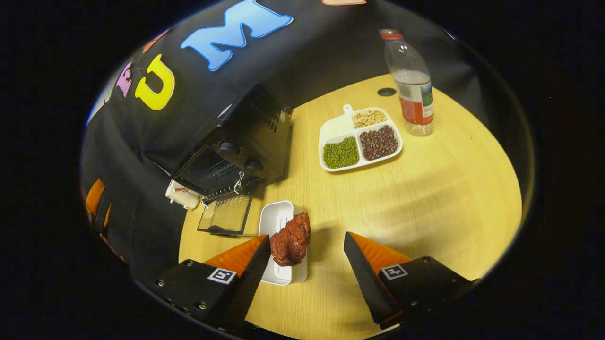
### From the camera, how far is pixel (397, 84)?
137 mm

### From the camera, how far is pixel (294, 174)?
314 mm

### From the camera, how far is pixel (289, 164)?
342 mm

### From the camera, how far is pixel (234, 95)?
413 mm

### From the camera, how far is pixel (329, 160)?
260 mm

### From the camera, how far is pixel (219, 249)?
339 mm

